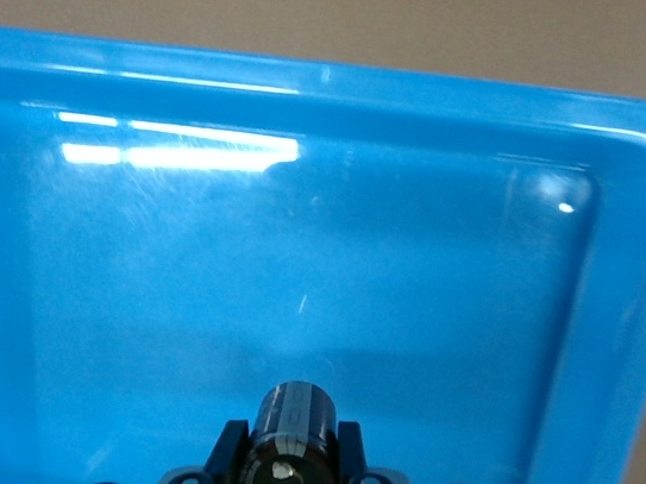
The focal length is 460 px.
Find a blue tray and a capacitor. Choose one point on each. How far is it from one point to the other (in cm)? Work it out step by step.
Blue tray: at (180, 231), depth ≈ 21.0 cm
Capacitor: at (288, 478), depth ≈ 13.0 cm
Gap in the image plane ≈ 9.7 cm
Depth gap = 21.0 - 13.0 = 8.0 cm
Total distance = √(gap in the image plane² + depth gap²) = √(9.7² + 8.0²) = 12.6 cm
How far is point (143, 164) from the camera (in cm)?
20.4
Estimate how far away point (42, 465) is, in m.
0.244
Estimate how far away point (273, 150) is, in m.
0.200
